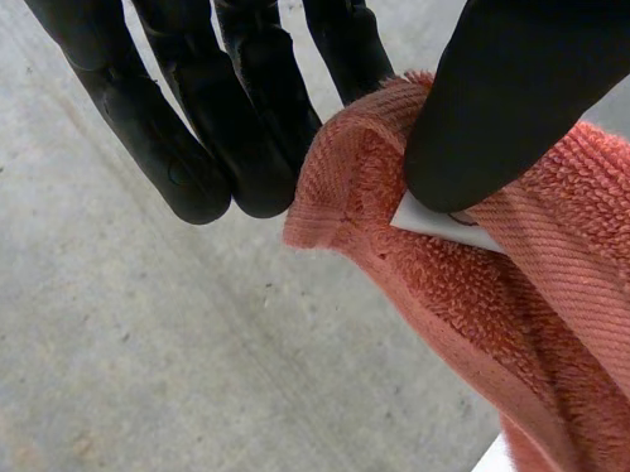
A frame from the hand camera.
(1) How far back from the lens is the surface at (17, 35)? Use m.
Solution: Approximately 0.766 metres.
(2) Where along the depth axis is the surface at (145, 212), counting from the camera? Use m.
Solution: Approximately 0.751 metres.
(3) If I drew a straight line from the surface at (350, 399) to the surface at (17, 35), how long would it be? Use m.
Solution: Approximately 0.769 metres.
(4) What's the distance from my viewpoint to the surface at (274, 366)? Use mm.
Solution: Approximately 739 millimetres.
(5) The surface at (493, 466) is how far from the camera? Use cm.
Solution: Approximately 75.6 centimetres.
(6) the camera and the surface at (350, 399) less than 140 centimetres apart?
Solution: Yes.
